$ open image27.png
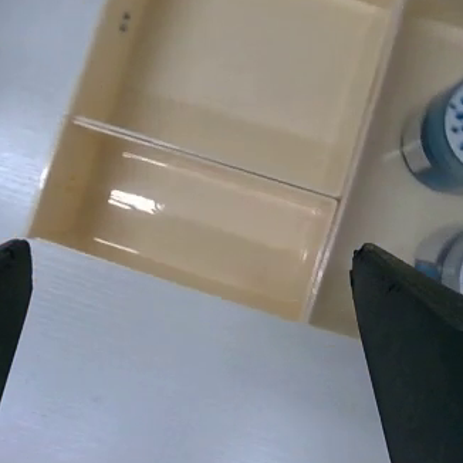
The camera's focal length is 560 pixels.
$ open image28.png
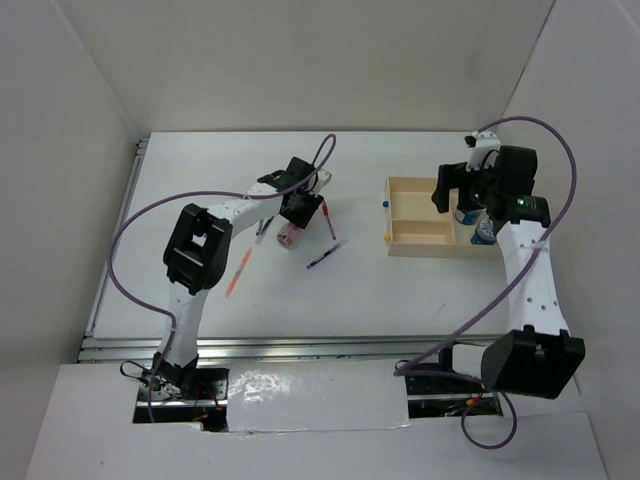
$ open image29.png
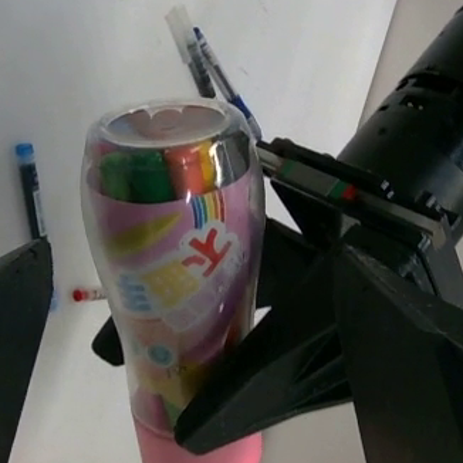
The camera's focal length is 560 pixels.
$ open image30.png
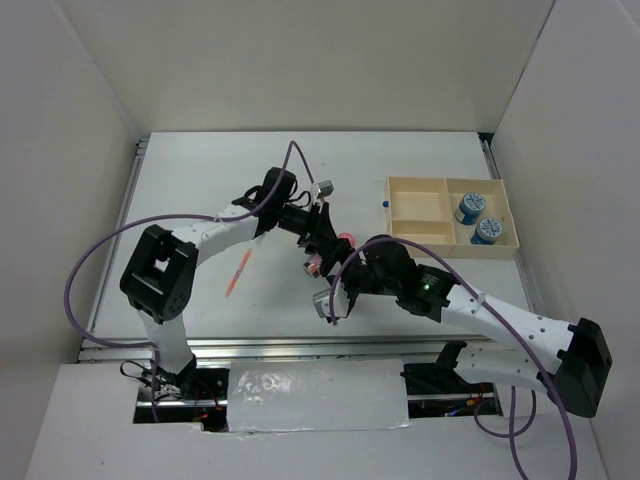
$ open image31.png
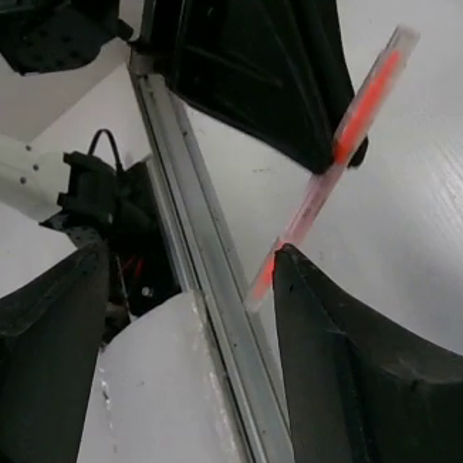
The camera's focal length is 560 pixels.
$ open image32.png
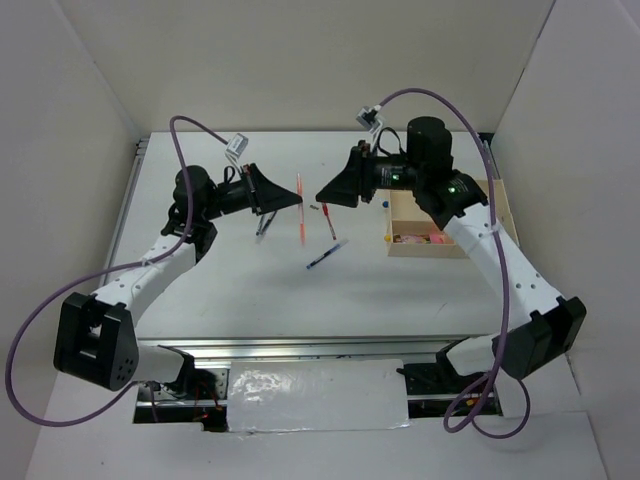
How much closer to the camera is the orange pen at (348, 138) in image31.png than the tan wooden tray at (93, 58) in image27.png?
13.6 cm.
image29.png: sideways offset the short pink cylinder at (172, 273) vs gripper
0.4 cm left.
